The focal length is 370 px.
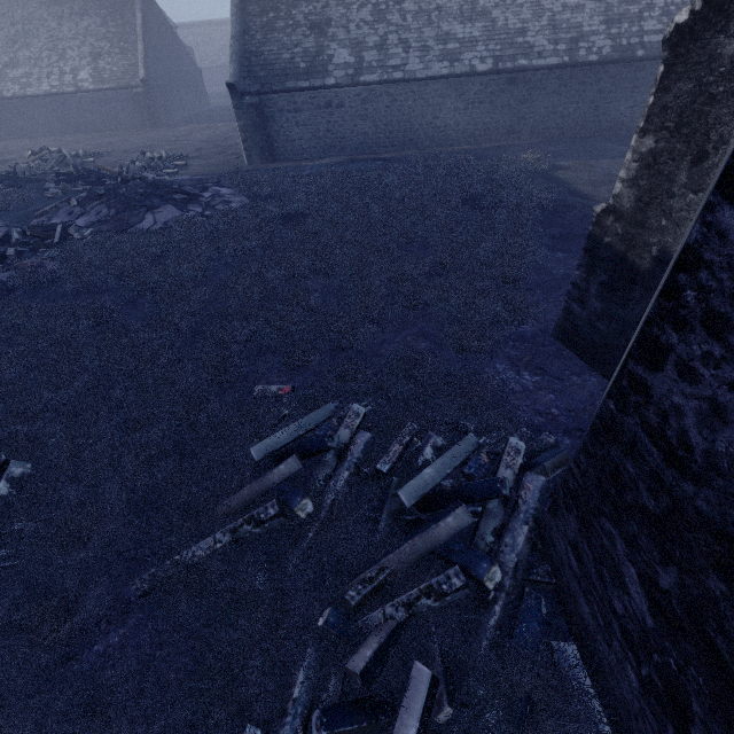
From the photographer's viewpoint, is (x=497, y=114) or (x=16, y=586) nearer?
(x=16, y=586)

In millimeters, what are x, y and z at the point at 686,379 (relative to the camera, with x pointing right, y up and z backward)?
(1625, -61, -1867)

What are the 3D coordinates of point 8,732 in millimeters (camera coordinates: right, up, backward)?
(-2783, -2836, -2850)

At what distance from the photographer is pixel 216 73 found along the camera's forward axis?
64.8 meters

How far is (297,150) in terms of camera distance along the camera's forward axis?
18.2 metres

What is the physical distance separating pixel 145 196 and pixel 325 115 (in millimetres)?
9318

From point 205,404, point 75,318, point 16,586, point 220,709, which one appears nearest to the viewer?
point 220,709

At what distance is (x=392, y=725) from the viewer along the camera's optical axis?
281 cm

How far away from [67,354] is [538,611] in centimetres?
785

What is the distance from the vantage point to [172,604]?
3615 mm

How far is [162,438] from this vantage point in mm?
4902

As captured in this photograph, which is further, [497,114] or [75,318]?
[497,114]

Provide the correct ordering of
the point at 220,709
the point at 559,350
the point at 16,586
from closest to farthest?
the point at 220,709
the point at 16,586
the point at 559,350

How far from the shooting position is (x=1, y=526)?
421cm

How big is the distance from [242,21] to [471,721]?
2404cm

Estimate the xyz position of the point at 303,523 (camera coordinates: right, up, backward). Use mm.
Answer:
(-703, -1728, -4051)

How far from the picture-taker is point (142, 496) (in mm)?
4406

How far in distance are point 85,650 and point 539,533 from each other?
4.60 meters

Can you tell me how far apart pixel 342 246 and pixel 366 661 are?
8.73 metres

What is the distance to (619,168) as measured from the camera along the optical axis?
541 inches

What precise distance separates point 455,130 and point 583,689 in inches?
811

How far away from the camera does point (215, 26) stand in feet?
213
